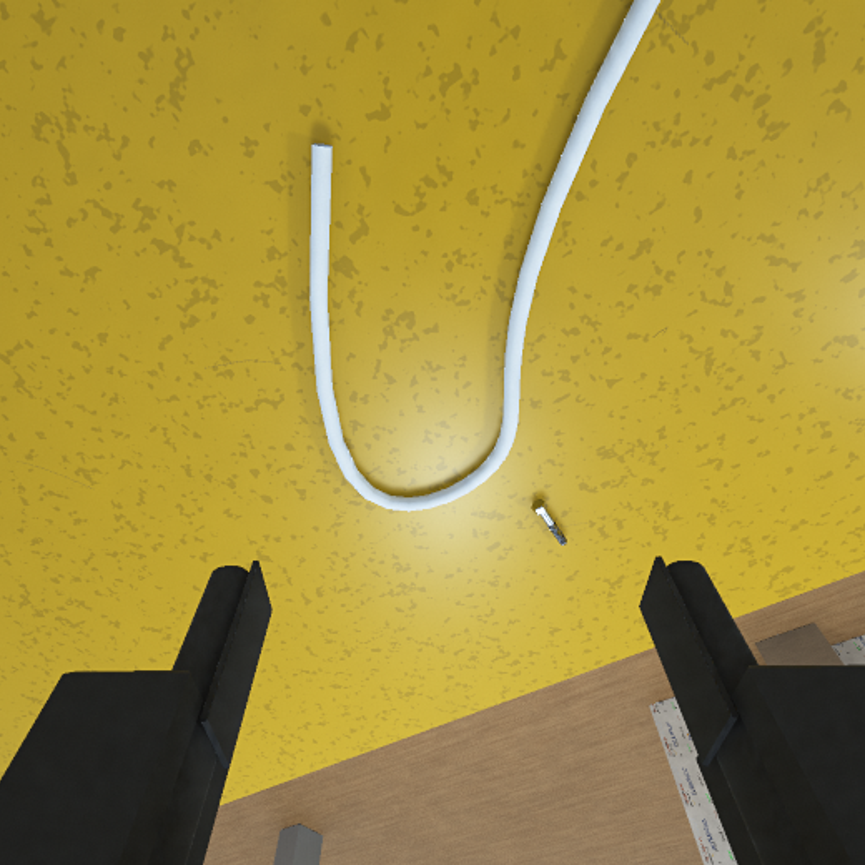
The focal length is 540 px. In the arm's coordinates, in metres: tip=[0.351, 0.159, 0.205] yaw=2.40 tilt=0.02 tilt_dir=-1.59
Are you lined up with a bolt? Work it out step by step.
Bolt: pixel (543, 509)
Where the gripper would land: (444, 342)
Offset right in the image ≈ 0.045 m
Offset up in the image ≈ -0.079 m
Image right, in the arm's axes = (cos(yaw), sin(yaw)) = (cos(2.40), sin(2.40)) = (-0.737, 0.675)
Image up, in the arm's axes = (-sin(yaw), cos(yaw)) = (-0.675, -0.737)
Move = offset right · image right + offset up · image up = 0.045 · (-0.737, 0.675) + (-0.079) · (-0.675, -0.737) = (0.020, 0.089) m
New position = tip + move = (0.351, 0.159) + (0.020, 0.089) = (0.371, 0.248) m
Length of the move = √(0.020² + 0.089²) = 0.091 m
Lined up (within 0.02 m)? 0.091 ≥ 0.02, so no
